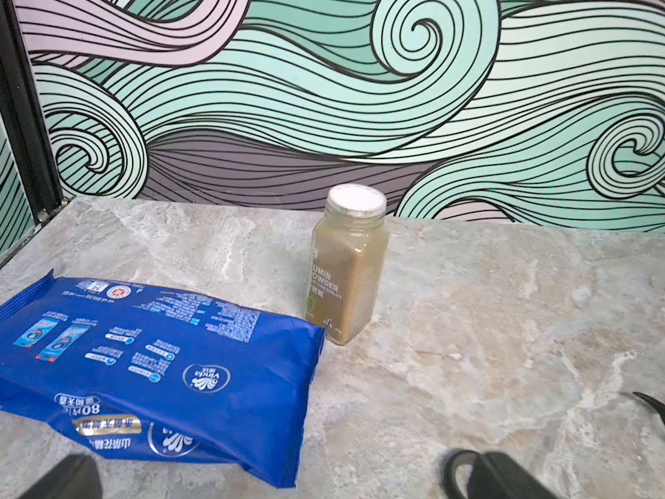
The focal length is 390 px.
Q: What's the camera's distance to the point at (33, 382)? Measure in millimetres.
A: 197 millimetres.
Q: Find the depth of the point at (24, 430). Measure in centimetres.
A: 21.4 centimetres.
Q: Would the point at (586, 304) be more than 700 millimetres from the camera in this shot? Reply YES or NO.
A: NO.
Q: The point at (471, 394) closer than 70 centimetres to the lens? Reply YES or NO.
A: YES.
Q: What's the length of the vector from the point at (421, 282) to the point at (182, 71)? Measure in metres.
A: 0.330 metres.
